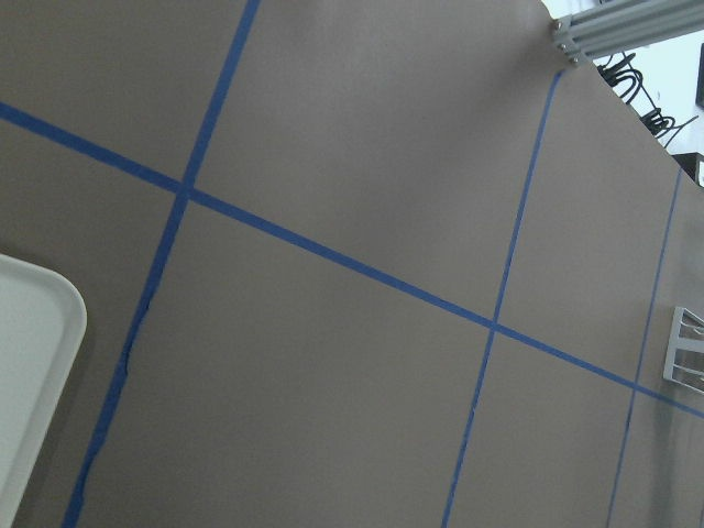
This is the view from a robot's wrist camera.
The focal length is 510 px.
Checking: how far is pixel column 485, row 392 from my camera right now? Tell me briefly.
I'd estimate 59.4 cm.
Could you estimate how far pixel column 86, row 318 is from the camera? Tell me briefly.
I'd say 35.8 cm.
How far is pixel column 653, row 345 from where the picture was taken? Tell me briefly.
82.2 cm from the camera.
